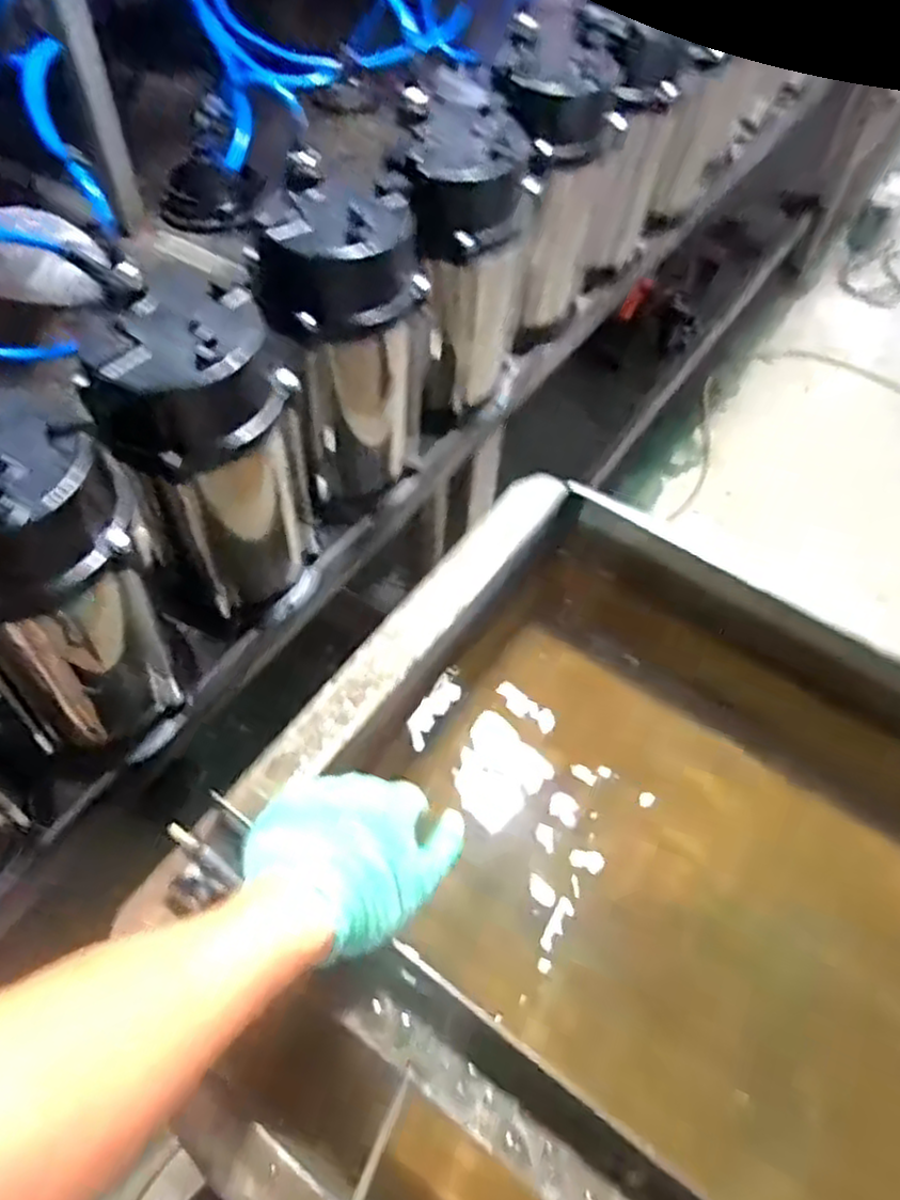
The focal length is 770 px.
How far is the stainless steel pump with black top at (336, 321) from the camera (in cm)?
62.9
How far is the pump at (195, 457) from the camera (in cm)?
55.6
